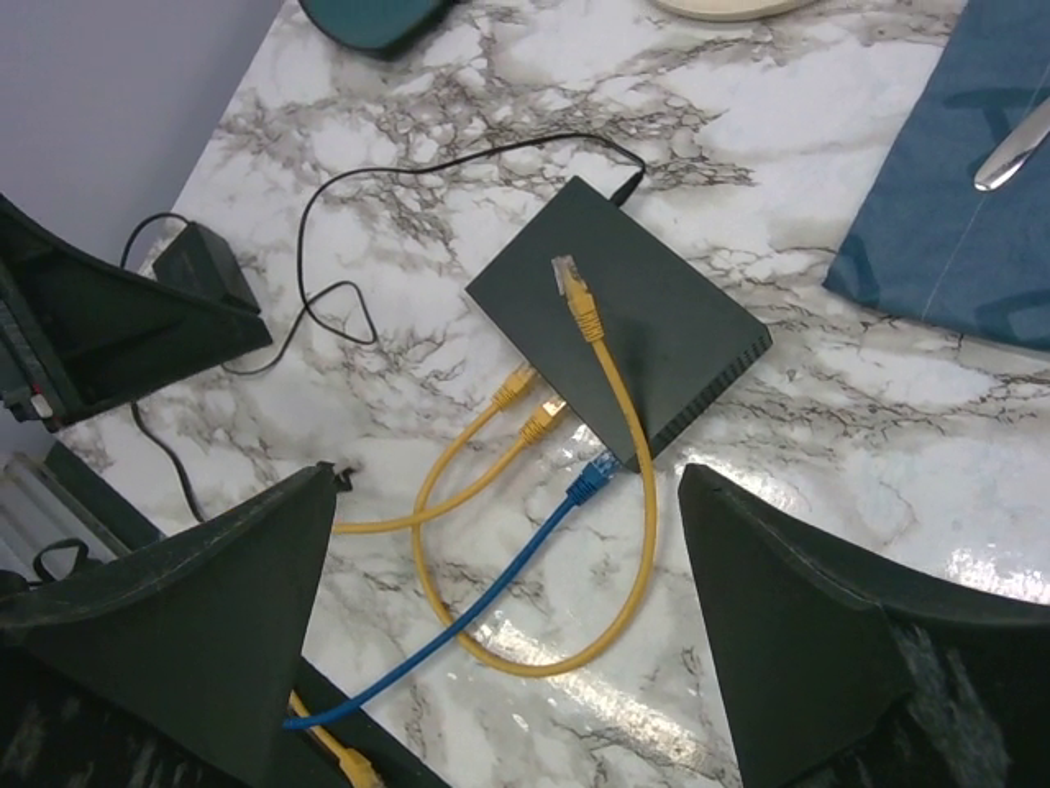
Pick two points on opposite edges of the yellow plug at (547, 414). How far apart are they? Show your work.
Real size ≈ 3.4 cm
Opposite edges: (522, 440), (564, 398)
Apparent size = √((564 - 522)² + (440 - 398)²) = 59 px
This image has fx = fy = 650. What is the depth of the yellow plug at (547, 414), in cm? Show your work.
Distance = focal length · real size / apparent size = 650 · 3.4 / 59 = 37.5 cm
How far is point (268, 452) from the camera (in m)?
0.479
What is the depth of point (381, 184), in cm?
50.9
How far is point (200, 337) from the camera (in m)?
0.274
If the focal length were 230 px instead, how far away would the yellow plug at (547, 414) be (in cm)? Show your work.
Distance = focal length · real size / apparent size = 230 · 3.4 / 59 = 13.3 cm
